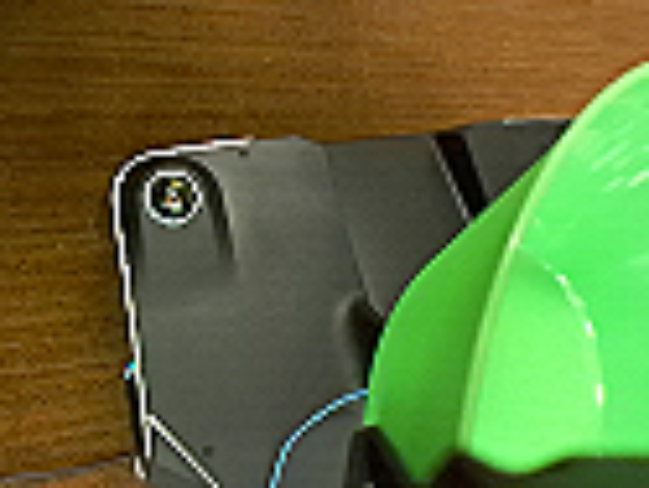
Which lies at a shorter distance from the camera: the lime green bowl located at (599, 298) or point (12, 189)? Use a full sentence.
Between the lime green bowl located at (599, 298) and point (12, 189), the one more in the foreground is the lime green bowl located at (599, 298).
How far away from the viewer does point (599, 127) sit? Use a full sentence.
In this image, the depth of point (599, 127) is roughly 14.8 centimetres.
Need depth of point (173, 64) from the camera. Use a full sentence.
From where the picture was taken, point (173, 64) is about 79.9 centimetres away.
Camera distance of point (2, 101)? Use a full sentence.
The distance between the camera and point (2, 101) comes out to 69.6 centimetres.
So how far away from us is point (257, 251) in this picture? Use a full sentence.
From where the picture was taken, point (257, 251) is about 47.4 centimetres away.
